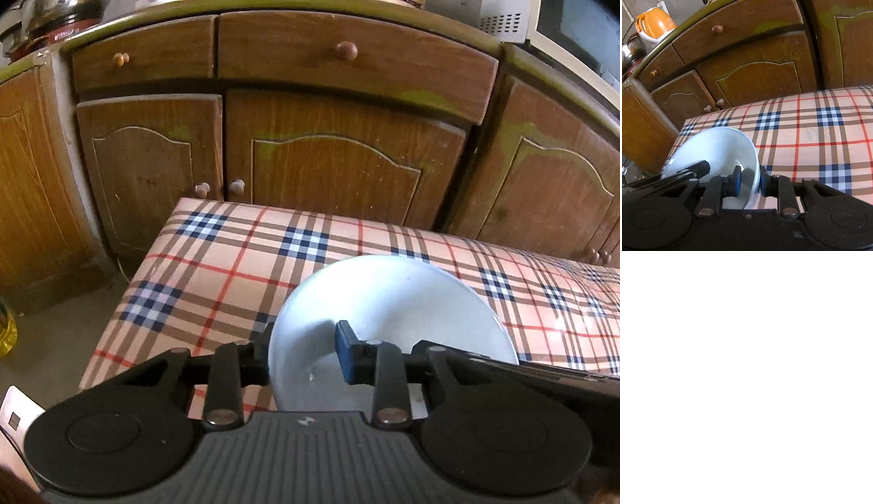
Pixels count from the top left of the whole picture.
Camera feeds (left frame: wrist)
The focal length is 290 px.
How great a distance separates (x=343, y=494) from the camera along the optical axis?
3.8 centimetres

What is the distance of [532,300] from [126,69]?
2.184ft

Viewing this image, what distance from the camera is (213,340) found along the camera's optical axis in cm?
18.2

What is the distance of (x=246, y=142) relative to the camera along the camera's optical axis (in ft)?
1.369

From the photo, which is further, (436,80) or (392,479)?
(436,80)

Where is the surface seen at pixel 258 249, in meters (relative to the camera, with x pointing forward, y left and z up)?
(0.249, 0.044, 0.014)

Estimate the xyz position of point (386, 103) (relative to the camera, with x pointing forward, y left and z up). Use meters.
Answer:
(0.336, -0.104, 0.216)

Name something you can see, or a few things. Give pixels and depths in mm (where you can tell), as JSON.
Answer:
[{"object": "white bowl", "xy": [391, 310], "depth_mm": 172}, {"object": "plaid tablecloth", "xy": [232, 264], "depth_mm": 233}, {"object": "white card", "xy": [18, 417]}]

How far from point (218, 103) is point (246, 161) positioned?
107mm

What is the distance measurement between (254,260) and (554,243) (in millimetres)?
530

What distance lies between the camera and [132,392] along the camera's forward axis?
6.1 centimetres

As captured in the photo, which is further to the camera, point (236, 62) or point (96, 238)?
point (96, 238)

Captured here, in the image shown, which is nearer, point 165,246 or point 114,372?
point 114,372

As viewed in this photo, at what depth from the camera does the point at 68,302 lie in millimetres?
650

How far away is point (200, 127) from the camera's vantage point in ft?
1.303

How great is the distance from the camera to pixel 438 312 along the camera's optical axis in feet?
0.532

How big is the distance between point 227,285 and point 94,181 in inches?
22.16

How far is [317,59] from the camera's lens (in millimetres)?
294
